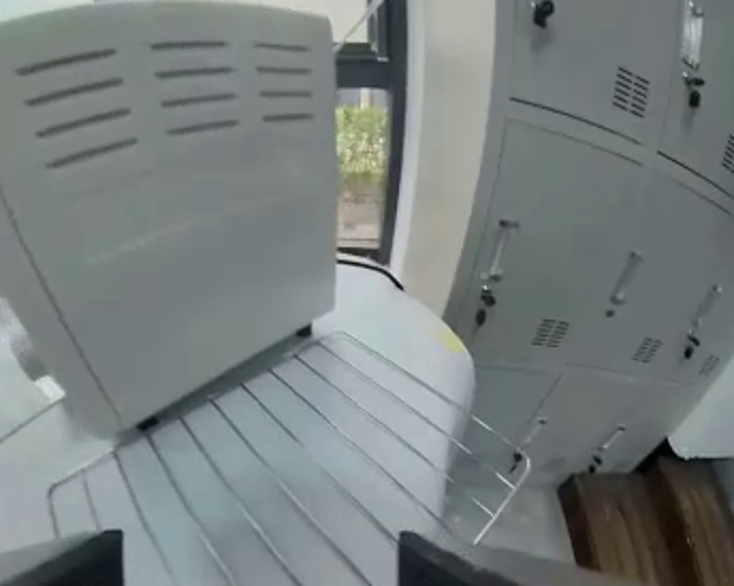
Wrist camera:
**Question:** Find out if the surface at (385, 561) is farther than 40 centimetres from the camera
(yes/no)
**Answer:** no

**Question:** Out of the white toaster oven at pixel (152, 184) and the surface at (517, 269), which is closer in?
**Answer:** white toaster oven at pixel (152, 184)

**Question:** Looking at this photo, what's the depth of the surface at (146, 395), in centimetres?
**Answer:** 17.9

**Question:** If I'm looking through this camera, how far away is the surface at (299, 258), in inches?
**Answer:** 10.6

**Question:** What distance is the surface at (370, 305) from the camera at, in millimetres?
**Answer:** 396

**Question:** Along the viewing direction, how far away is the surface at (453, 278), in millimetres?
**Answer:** 596

